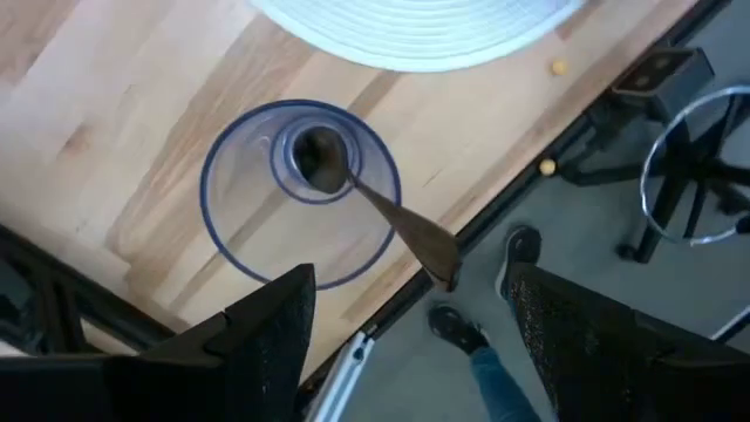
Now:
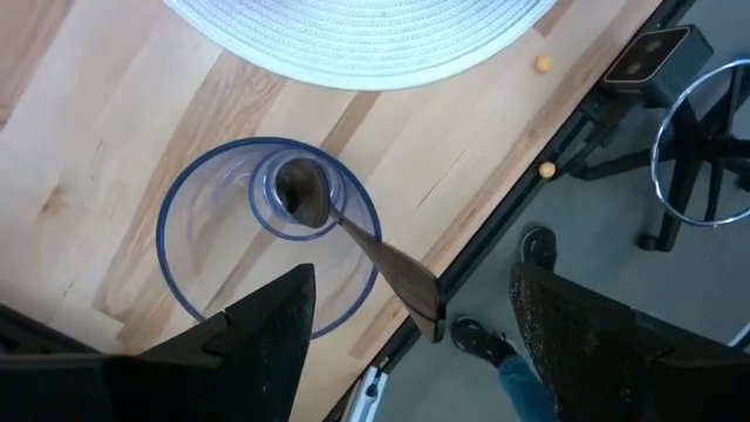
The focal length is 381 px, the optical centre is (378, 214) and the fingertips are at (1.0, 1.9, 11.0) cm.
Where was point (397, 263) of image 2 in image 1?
[417, 226]
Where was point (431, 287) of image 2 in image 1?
[452, 248]
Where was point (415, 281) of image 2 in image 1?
[435, 243]
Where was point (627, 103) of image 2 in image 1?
[630, 114]
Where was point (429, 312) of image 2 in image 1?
[443, 271]
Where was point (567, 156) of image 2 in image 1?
[569, 156]
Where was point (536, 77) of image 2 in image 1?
[549, 79]
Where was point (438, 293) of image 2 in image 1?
[458, 250]
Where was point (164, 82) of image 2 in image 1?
[197, 37]
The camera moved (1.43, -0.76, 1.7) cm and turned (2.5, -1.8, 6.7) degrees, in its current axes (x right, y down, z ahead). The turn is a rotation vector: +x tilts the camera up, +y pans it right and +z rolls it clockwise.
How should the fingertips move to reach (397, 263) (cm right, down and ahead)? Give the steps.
Match in image 1: (417, 226)
Lens distortion: small
With the camera's turn undone = (417, 226) rotated by (-2.5, 1.8, -6.7) degrees = (431, 237)
Parallax in x = 431 − 397 = 34 px
Pixels from centre = 431 − 378 = 53 px
Depth = (focal length × move right − pixels from centre × move ahead) ÷ parallax = (381 × 1.43 − 53 × 1.7) ÷ 34 = (544.83 − 90.1) ÷ 34 = 454.73 ÷ 34 = 13.4 cm
Right of the camera = (x − centre x) × depth ÷ focal length = (397 − 378) × 13.4 ÷ 381 = 0.7 cm
Down from the camera = (y − centre y) × depth ÷ focal length = (263 − 214) × 13.4 ÷ 381 = 1.7 cm
Offset = (right, down, depth) − fingertips = (0.7, 1.7, 13.4) − (1.0, 1.9, 11.0) = (-0.3, -0.2, 2.4) cm
Between the fingers? no
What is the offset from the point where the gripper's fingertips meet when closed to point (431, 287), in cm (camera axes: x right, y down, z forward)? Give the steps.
Match in image 1: (452, 248)
Lens distortion: small
With the camera's turn undone = (452, 248) rotated by (-2.5, 1.8, -6.7) degrees = (469, 255)
Parallax in x = 469 − 431 = 38 px
Pixels from centre = 469 − 378 = 91 px
Depth = (focal length × move right − pixels from centre × move ahead) ÷ parallax = (381 × 1.43 − 91 × 1.7) ÷ 38 = (544.83 − 154.7) ÷ 38 = 390.13 ÷ 38 = 10.3 cm
Right of the camera = (x − centre x) × depth ÷ focal length = (431 − 378) × 10.3 ÷ 381 = 1.4 cm
Down from the camera = (y − centre y) × depth ÷ focal length = (287 − 214) × 10.3 ÷ 381 = 2.0 cm
Offset = (right, down, depth) − fingertips = (1.4, 2.0, 10.3) − (1.0, 1.9, 11.0) = (0.4, 0.1, -0.7) cm
Between the fingers? yes
